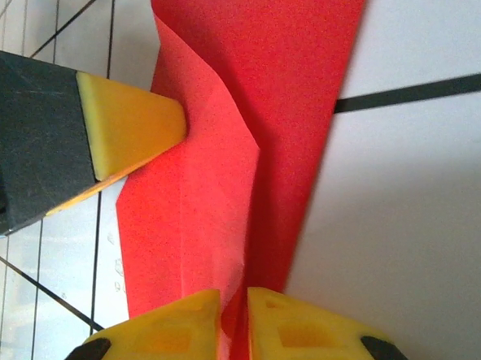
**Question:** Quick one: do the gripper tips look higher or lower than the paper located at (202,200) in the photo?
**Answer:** In the photo, the gripper tips appear lower than the paper located at (202,200).

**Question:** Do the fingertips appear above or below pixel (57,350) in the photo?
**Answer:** The fingertips appear above pixel (57,350) in the photo.

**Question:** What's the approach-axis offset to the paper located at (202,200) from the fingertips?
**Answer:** The axial distance from the jaws to the paper located at (202,200) is 1.3 in.

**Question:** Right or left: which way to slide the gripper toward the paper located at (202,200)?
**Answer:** With the gripper as reference, the paper located at (202,200) sits to the left.

